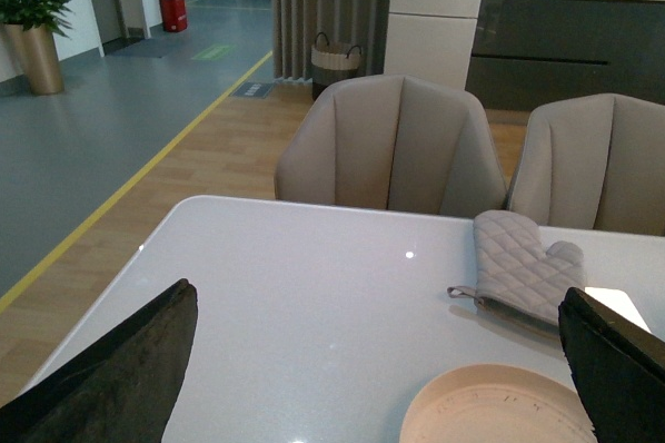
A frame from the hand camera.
<question>Is the round cream ceramic plate at [480, 415] at a distance of less than 0.21 m from the tips of the gripper fingers? (yes/no)</question>
<answer>no</answer>
